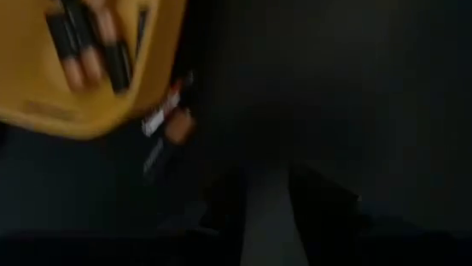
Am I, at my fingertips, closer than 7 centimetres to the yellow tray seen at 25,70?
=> no
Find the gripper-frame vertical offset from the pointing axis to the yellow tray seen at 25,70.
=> up 3.1 centimetres
